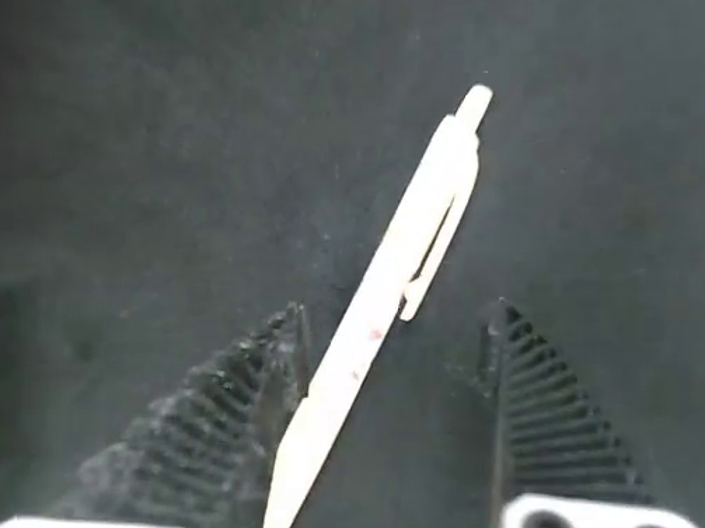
Depth-wise, the surface at 566,102 or the surface at 596,422: which comes first?
The surface at 596,422 sits closer.
Say the depth of the cream click pen @ 404,268. Give it in cm.
Depth: 15.7 centimetres.
Estimate depth: the surface at 76,343. Give it in cm.
Maybe 14.7 centimetres.
I'm trying to tell which is farther from the camera, the surface at 112,476 or the surface at 383,275.
That's the surface at 383,275.
Tell me how far into the scene the surface at 576,45 sits, measured from the camera. Give it in cm.
Roughly 16.2 centimetres from the viewpoint.
Find the distance between the surface at 86,331 and the camera. Give it in cm.
Close to 14.7 centimetres.
